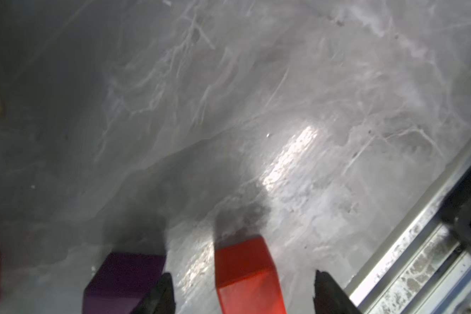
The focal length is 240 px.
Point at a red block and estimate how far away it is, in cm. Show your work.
Position in the image: (247, 281)
Endpoints: (222, 311), (282, 297)
Size in pixels = √((282 − 222)² + (311 − 297)²) = 62 px
Actual size ≈ 2.8 cm
Depth = focal length × actual size ÷ size in pixels = 240 × 2.8 ÷ 62 = 10.8 cm
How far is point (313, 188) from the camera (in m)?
0.14
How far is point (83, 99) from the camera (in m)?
0.11
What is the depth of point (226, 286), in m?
0.11
